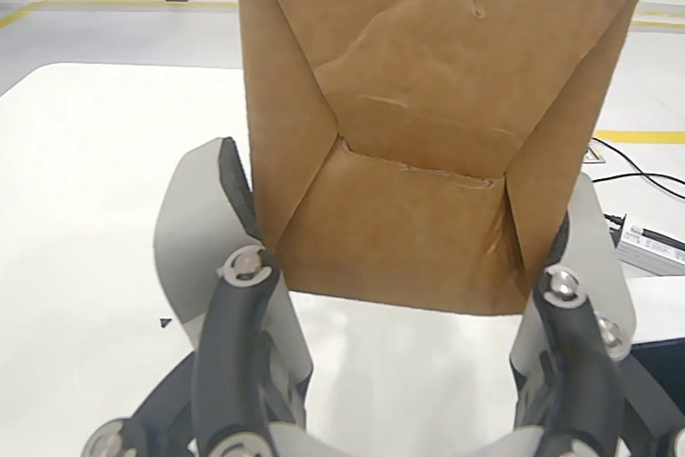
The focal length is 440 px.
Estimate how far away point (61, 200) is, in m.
0.376
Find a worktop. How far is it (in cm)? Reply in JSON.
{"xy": [7, 255], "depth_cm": 32.2}
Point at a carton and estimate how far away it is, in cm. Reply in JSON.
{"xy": [432, 50], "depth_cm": 8.6}
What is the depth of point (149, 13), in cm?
261.1
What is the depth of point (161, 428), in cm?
7.7
